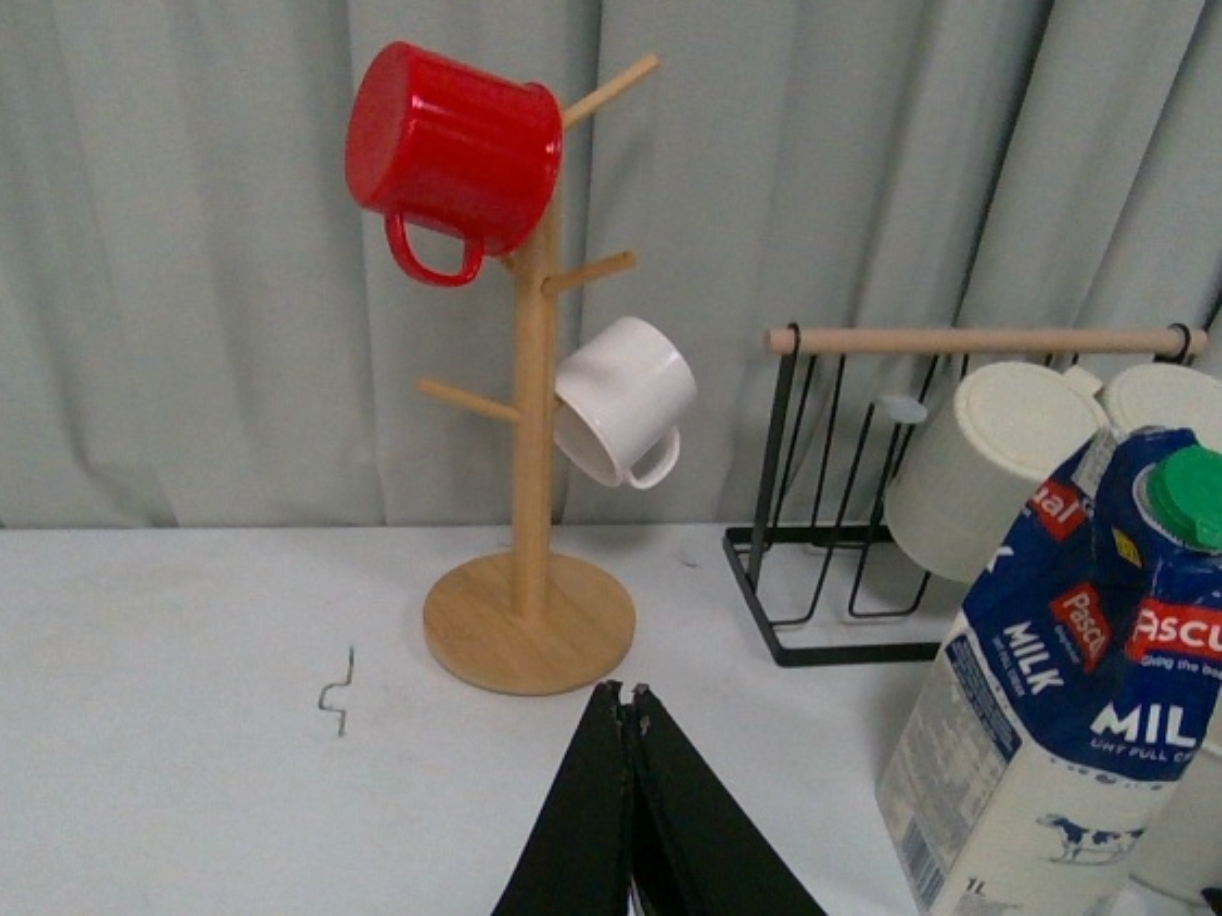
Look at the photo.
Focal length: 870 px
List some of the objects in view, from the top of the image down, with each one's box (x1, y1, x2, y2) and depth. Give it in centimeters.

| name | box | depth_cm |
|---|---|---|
| red mug | [345, 41, 562, 287] | 33.0 |
| wooden mug tree | [419, 54, 658, 695] | 50.8 |
| white cup | [553, 317, 697, 488] | 44.8 |
| black wire rack | [723, 326, 1207, 666] | 60.5 |
| white cup | [886, 362, 1107, 582] | 42.0 |
| white cup | [1100, 362, 1222, 451] | 43.6 |

